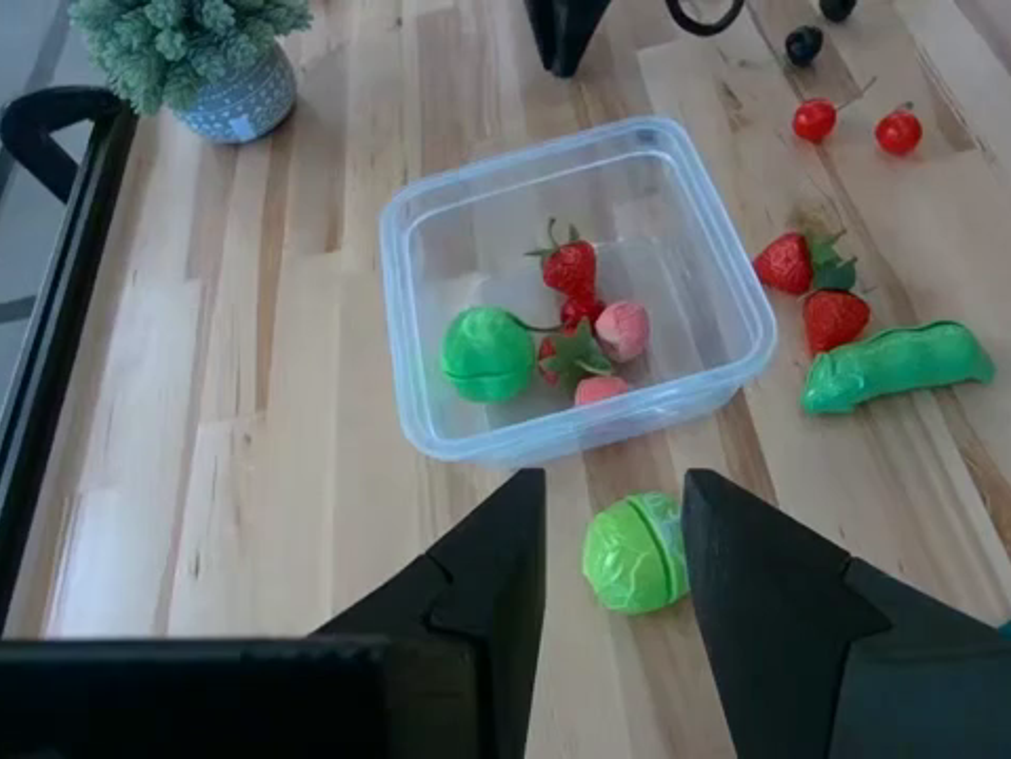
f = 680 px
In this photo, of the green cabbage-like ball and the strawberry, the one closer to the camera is the green cabbage-like ball.
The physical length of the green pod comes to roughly 0.083 m.
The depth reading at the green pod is 0.322 m.
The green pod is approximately 0.032 m in width.
